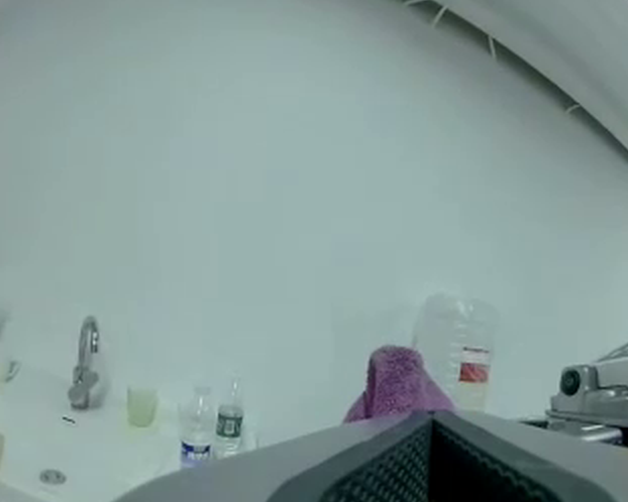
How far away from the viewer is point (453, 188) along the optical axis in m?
1.19

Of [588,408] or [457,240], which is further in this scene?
[457,240]

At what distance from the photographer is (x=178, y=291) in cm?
99.7

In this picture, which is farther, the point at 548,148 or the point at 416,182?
the point at 548,148

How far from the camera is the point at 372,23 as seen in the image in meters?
1.29

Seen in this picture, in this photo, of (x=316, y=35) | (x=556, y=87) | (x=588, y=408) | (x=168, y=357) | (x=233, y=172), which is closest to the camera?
(x=588, y=408)

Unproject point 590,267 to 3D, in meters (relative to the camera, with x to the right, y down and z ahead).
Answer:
(1.510, 0.078, 1.221)

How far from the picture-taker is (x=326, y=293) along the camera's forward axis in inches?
41.23

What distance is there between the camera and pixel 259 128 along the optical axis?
3.719 ft

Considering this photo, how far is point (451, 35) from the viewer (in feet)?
4.44

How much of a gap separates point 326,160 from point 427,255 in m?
0.53

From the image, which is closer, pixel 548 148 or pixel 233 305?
pixel 233 305

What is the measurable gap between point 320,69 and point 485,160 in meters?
0.85

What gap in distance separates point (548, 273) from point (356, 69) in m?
1.33

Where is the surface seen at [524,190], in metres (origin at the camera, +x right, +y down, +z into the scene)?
(1.009, -0.324, 1.244)

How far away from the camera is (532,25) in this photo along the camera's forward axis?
1.19m

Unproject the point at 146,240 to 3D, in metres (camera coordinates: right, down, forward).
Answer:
(-0.546, -0.035, 1.017)

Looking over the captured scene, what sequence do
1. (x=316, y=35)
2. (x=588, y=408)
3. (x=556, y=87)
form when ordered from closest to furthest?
(x=588, y=408)
(x=316, y=35)
(x=556, y=87)

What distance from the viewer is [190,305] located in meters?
0.99

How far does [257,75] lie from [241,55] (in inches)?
4.87

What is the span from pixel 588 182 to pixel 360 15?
1.63 metres

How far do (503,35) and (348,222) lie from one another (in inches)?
55.05

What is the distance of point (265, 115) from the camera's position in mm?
1146
